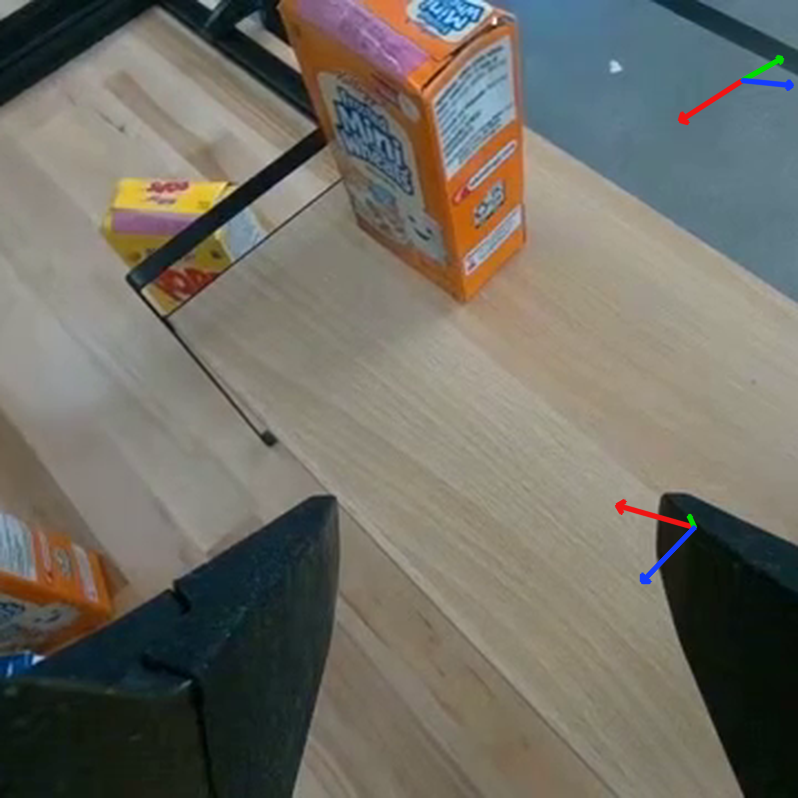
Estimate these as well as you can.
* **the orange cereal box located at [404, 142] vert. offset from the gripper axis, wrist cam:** Up: 5cm.
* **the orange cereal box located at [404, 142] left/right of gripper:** Left.
